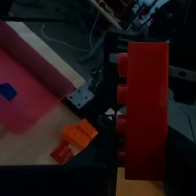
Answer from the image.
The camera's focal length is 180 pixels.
How big is the red brick seen at column 147, row 109 along its longest side?
Answer: 0.065 metres
How wide must the gripper open to fit around the red brick seen at column 147, row 109?
Answer: 0.019 metres
Estimate the distance between the camera and the red brick seen at column 147, row 109.
Answer: 0.082 metres
